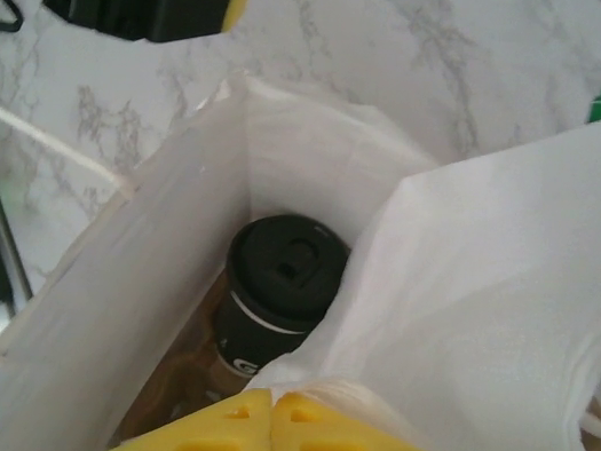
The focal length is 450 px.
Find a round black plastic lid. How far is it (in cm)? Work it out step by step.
Location: (286, 260)
Opposite edges: (262, 320), (305, 217)
Size in pixels = √((305 − 262)² + (320 − 217)²) = 112 px
Physical size ≈ 7.5 cm
Depth = focal length × physical size / size in pixels = 450 × 7.5 / 112 = 30.1 cm
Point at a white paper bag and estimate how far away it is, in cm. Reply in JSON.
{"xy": [266, 150], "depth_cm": 24.6}
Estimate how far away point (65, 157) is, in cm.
45.4
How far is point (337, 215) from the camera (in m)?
0.287
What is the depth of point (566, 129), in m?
0.481
